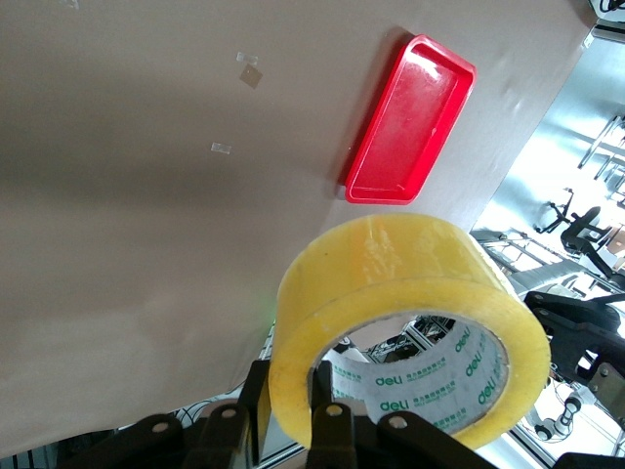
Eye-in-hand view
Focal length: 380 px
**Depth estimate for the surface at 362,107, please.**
I'd say 27.9 inches.

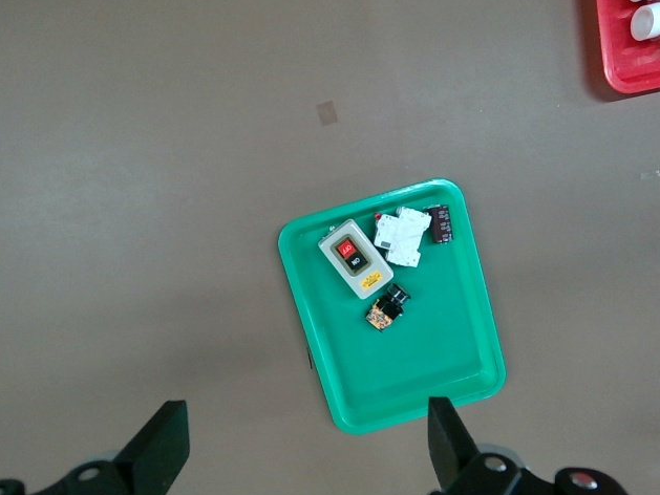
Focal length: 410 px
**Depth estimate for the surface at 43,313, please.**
I'd say 23.4 inches.

